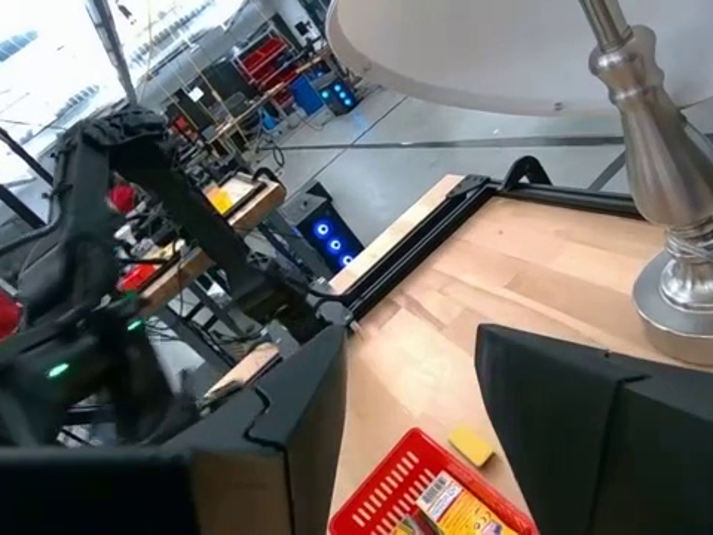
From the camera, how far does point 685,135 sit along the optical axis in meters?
0.312

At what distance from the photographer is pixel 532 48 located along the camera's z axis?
1.120 feet

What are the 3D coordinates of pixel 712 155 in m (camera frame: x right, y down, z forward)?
(0.244, -0.077, 0.319)

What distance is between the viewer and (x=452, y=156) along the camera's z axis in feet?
10.792

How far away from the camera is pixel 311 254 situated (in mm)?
2567

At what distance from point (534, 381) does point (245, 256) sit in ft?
2.032

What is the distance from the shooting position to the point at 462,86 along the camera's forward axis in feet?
1.252

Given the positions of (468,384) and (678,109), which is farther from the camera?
(468,384)

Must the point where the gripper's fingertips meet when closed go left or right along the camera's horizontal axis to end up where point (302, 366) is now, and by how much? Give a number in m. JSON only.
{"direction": "left", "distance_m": 0.023}

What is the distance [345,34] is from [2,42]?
4.769 metres

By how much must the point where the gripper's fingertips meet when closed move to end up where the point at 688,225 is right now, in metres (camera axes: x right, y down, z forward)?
(0.226, -0.048, 0.230)

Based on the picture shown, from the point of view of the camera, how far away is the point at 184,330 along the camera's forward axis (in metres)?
2.133

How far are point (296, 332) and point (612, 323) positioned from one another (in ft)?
1.446

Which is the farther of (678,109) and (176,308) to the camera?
(176,308)

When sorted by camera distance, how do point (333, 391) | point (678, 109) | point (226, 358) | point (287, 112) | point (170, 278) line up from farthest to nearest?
point (287, 112)
point (226, 358)
point (170, 278)
point (678, 109)
point (333, 391)

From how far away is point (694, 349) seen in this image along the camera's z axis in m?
0.369

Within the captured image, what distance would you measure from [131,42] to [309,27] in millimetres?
1670

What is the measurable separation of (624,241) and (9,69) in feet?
16.428

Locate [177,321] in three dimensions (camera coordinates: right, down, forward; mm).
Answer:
(-761, 230, 2081)

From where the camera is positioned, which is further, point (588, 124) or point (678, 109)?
point (588, 124)

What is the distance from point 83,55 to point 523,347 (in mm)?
5136

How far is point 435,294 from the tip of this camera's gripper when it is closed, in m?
0.568

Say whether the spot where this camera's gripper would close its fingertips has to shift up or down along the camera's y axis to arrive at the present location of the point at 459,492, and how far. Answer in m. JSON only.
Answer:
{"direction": "down", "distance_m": 0.165}

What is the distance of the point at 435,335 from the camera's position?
1.972ft

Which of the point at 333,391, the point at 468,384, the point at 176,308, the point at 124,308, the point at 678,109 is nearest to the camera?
the point at 333,391

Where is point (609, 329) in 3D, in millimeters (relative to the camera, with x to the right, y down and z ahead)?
(241, 58, 449)

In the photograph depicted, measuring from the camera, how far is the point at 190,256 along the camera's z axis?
185.3 cm
